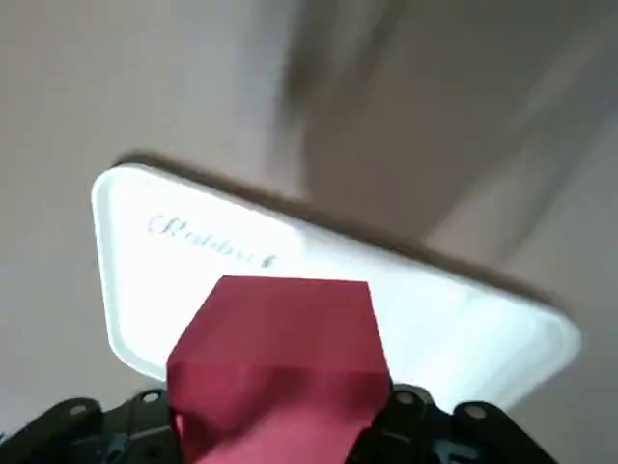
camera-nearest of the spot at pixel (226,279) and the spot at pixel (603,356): spot at pixel (226,279)
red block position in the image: (280,362)
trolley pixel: No trolley in view.
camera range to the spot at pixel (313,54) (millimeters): 158
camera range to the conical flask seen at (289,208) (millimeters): Not in frame.
